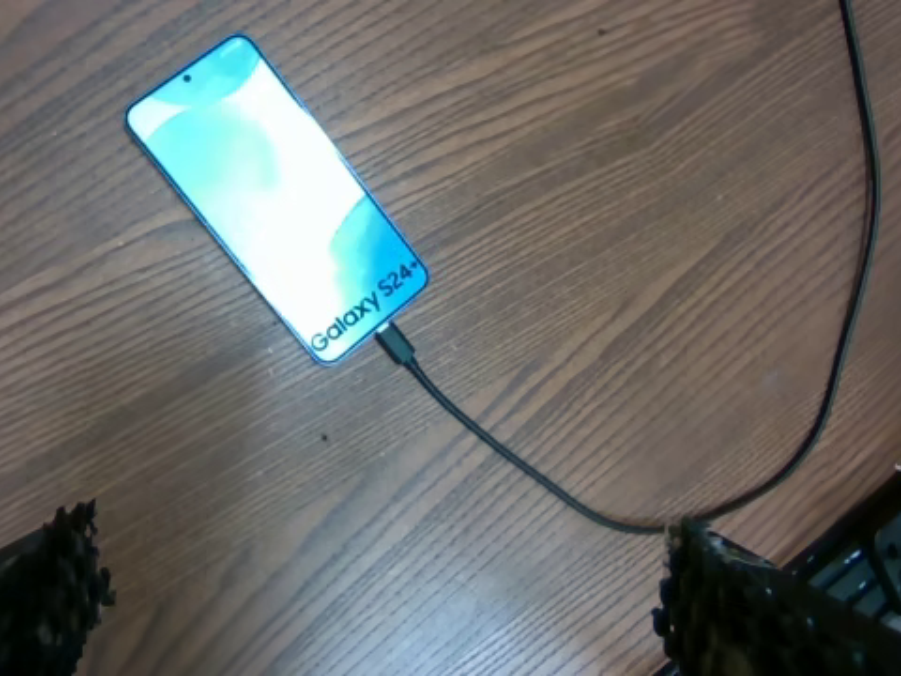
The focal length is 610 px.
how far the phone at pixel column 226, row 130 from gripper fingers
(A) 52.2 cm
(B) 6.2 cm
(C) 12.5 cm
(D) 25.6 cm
D

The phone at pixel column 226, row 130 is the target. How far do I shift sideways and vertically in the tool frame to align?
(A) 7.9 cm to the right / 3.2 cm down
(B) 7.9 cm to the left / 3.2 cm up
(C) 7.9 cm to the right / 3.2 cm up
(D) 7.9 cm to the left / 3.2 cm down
B

